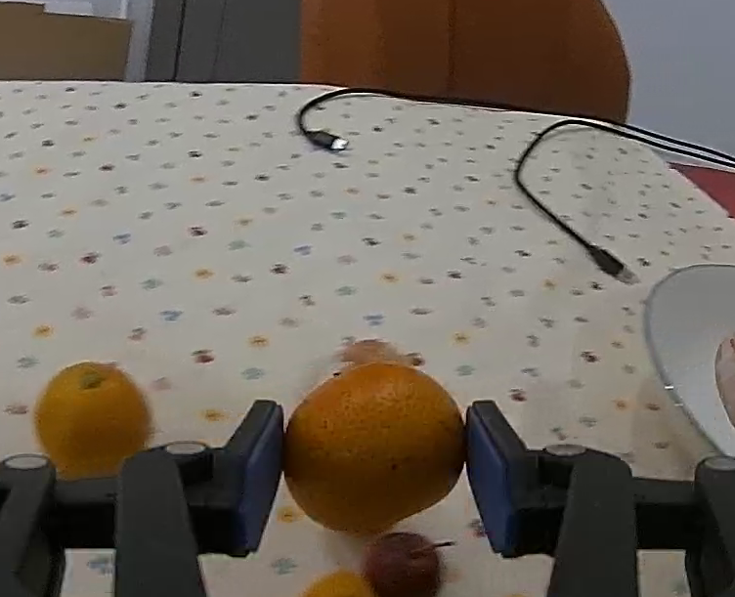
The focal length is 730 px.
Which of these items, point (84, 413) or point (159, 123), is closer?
point (84, 413)

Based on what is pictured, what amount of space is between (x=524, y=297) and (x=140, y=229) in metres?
0.195

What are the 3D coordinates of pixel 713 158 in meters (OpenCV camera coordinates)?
(0.338, -0.132, 0.644)

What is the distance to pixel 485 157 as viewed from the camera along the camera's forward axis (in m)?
0.510

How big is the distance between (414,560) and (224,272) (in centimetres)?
17.4

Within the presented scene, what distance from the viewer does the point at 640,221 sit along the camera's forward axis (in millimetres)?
484

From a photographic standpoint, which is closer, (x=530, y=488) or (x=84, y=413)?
(x=530, y=488)

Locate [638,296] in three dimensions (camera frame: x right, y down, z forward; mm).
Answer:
(154, 0, 395)

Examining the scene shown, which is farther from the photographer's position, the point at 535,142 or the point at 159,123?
the point at 535,142

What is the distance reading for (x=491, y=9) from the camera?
74.7cm

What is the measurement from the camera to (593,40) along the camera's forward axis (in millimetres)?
790

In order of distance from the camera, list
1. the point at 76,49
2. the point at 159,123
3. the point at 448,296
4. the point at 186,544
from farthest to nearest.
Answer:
1. the point at 76,49
2. the point at 159,123
3. the point at 448,296
4. the point at 186,544

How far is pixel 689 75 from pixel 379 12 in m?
0.844

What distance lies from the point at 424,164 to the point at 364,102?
97 mm

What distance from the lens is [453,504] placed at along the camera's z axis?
25.1cm

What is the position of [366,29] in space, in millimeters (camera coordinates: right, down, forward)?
(-2, -229, 594)

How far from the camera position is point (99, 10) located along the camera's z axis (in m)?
1.483

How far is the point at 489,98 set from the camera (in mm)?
785

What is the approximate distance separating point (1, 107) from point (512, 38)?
559 millimetres

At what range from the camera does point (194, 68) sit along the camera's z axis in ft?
5.429

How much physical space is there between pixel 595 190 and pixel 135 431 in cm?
39.1

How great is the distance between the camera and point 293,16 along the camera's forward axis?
165.3cm

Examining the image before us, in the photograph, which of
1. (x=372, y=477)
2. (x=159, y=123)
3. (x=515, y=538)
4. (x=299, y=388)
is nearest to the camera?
(x=515, y=538)
